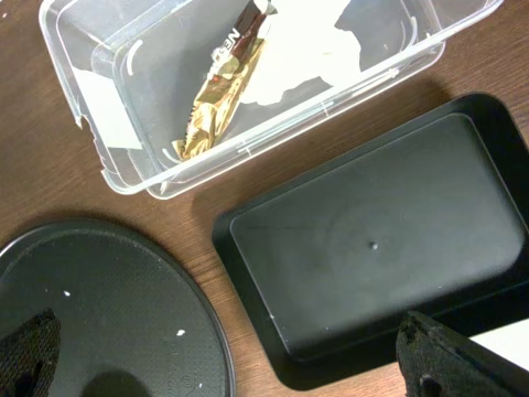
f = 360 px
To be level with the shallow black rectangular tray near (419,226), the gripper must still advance 9 in.
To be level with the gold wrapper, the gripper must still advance 10 in.
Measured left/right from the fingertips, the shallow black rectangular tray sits 7 in to the right.
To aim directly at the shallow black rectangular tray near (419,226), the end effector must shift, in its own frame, down.
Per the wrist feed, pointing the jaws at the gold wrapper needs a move up.
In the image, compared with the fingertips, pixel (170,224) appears higher.
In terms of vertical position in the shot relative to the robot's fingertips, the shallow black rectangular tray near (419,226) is further up.
